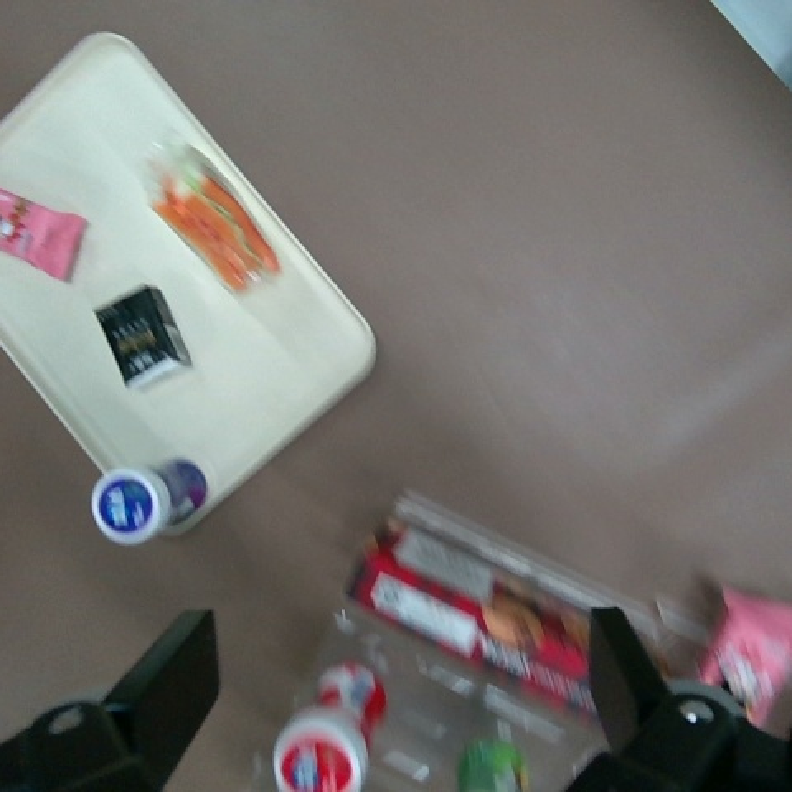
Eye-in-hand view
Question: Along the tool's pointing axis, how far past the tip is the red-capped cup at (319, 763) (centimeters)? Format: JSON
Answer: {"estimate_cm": 20.0}

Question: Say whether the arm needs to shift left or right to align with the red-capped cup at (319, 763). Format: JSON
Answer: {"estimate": "left"}

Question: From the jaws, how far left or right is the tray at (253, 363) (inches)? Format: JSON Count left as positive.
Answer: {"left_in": 6.4}

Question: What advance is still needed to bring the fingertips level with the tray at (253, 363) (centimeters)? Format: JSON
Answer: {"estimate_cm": 40.2}

